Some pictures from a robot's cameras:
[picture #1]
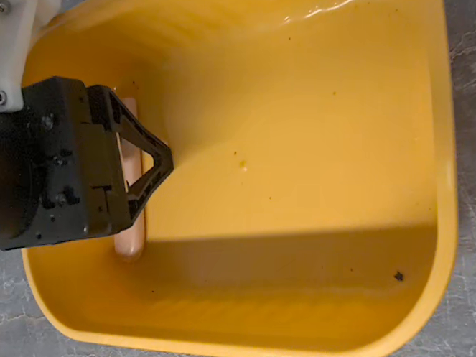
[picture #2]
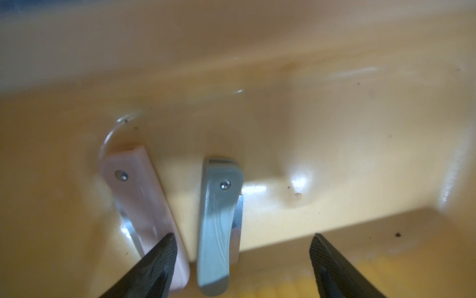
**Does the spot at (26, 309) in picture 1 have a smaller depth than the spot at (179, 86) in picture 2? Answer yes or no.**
No

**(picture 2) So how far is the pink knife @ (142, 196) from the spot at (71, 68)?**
Roughly 5.8 cm

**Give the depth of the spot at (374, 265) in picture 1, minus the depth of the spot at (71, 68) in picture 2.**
16.2 cm

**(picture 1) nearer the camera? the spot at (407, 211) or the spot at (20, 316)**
The spot at (407, 211)

